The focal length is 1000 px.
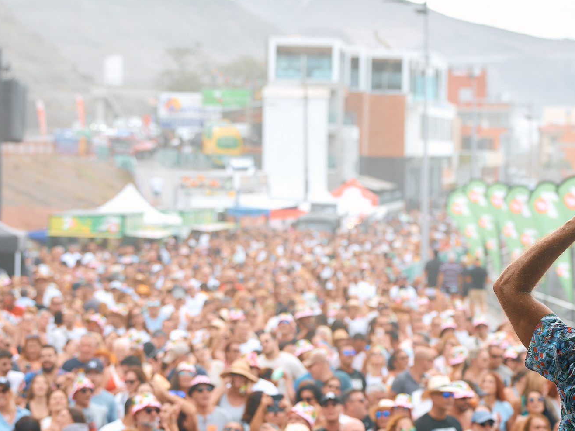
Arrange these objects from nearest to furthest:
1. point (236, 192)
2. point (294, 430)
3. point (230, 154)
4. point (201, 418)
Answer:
point (294, 430) → point (201, 418) → point (236, 192) → point (230, 154)

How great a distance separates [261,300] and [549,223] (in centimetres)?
628

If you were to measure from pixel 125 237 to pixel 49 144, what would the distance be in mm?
49684

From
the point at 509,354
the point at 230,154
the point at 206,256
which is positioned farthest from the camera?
the point at 230,154

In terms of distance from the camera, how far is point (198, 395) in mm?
8623

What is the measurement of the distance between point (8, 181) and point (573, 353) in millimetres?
61585

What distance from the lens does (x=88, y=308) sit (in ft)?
50.5

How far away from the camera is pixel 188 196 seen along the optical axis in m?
43.4

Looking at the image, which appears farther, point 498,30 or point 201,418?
point 498,30

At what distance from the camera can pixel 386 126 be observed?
7894cm

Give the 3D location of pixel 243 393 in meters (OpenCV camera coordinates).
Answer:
(-0.39, 1.57, 8.81)

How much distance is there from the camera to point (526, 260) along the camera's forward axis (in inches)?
101

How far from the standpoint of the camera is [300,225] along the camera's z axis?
143 feet

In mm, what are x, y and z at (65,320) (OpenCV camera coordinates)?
(-2898, 1381, 13252)

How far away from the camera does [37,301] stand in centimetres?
1721

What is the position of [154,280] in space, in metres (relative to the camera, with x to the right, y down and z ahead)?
(-2.81, 1.37, 21.36)

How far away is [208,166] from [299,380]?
68.1 metres

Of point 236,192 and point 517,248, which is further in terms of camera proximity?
point 236,192

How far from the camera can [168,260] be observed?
28.4m

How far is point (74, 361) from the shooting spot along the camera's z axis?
1025 centimetres

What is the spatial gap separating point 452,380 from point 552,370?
7.44 metres

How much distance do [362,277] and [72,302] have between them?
23.4 feet

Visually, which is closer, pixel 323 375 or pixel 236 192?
pixel 323 375
